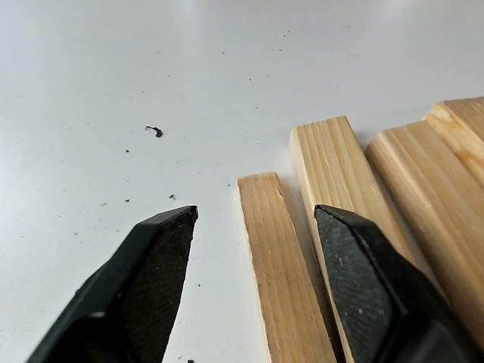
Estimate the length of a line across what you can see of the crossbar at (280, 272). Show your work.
Physical size ≈ 2.5 cm
Edge pixels: (255, 279), (307, 265)
Size in pixels = √((307 − 255)² + (279 − 265)²) = 54 px
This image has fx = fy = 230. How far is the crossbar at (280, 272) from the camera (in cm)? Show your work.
Distance from the camera = focal length × physical size ÷ size in pixels = 230 × 2.5 ÷ 54 = 10.6 cm
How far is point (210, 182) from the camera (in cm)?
13.7
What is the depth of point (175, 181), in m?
0.137
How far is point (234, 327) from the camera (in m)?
0.097
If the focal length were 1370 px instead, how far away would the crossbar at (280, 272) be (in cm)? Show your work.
Distance from the camera = focal length × physical size ÷ size in pixels = 1370 × 2.5 ÷ 54 = 63.4 cm
